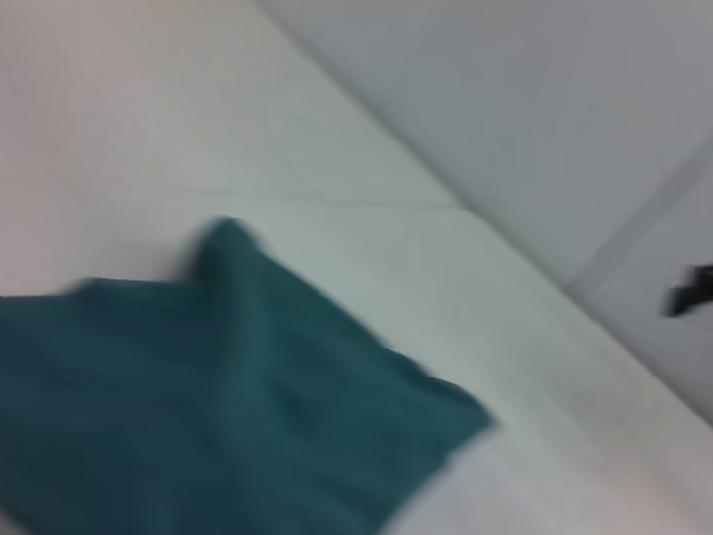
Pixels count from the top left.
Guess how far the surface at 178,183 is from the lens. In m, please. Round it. 0.60 m.
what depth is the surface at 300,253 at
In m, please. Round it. 0.63 m.
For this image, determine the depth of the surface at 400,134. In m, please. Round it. 1.09 m.
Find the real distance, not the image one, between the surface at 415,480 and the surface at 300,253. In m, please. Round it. 0.23 m.
